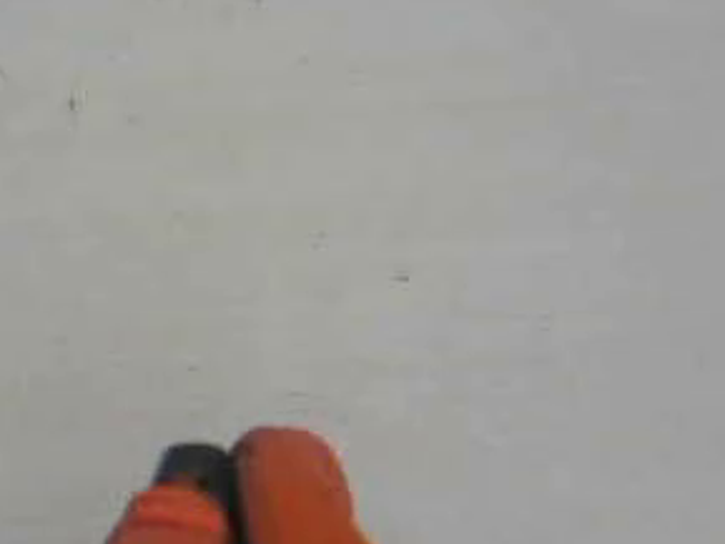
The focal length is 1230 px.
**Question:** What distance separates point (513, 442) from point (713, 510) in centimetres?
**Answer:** 5.1

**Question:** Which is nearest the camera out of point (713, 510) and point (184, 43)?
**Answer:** point (713, 510)

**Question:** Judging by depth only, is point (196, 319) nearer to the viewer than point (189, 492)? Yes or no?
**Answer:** No.

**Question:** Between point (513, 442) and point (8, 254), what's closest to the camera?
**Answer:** point (513, 442)

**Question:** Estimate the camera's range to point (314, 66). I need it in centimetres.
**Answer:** 49.3

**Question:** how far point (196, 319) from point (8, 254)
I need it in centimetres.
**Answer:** 7.6

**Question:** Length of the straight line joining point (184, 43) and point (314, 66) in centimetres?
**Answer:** 6.1

